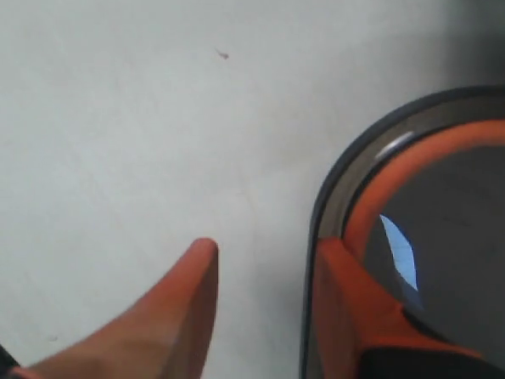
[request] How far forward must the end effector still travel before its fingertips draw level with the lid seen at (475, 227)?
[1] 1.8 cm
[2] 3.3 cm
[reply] 2
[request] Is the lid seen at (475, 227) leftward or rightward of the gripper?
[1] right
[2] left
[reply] 1
